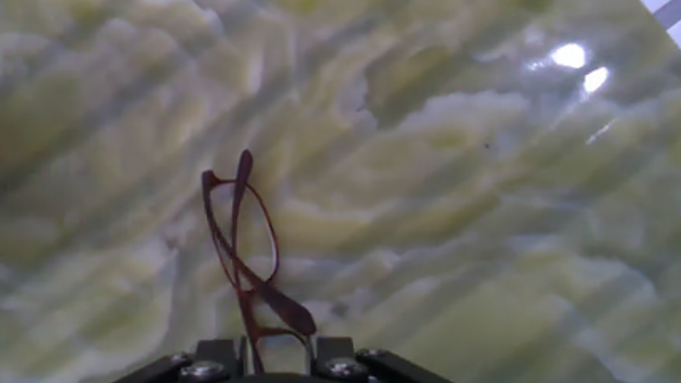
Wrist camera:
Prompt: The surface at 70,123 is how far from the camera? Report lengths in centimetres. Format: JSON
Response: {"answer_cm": 32.8}

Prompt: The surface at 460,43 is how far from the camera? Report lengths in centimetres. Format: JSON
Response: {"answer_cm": 32.6}

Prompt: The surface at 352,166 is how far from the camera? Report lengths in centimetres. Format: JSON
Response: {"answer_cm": 32.5}

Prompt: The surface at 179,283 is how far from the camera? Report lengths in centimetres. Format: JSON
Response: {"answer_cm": 32.4}

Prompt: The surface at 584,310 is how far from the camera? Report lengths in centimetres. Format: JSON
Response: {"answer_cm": 32.0}

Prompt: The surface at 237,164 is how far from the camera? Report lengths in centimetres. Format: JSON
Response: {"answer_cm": 32.6}

